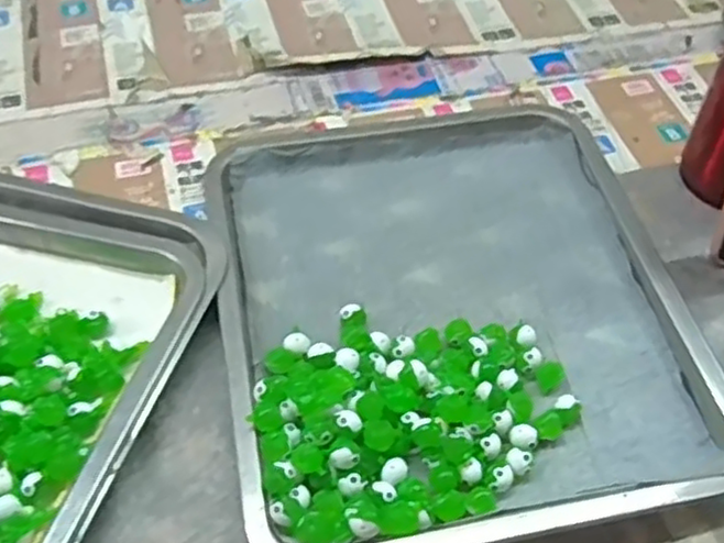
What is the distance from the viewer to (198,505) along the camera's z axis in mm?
372

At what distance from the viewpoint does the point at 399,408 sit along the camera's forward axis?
0.386 metres

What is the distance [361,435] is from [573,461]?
4.51 inches

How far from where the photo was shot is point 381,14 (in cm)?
66.3

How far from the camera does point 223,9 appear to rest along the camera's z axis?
0.666m

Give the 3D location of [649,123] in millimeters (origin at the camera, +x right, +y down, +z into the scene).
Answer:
(218, -105, 571)

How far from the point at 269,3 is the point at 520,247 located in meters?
0.327

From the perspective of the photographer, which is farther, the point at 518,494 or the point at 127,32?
the point at 127,32

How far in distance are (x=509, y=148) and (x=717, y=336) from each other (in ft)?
0.632

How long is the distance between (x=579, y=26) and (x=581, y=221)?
236 mm

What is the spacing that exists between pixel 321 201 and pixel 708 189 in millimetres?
259

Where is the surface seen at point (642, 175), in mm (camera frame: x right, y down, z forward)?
(201, -64, 536)

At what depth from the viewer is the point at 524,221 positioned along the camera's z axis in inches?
19.49

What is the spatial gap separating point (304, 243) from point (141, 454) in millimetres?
173

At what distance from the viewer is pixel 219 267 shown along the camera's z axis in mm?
452

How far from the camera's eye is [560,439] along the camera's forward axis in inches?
15.25

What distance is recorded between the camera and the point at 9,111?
1.896ft

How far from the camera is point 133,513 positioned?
1.201 feet

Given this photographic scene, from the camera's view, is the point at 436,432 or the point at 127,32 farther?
the point at 127,32

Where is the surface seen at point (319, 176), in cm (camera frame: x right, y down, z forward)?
(-2.6, -5.9, 53.0)
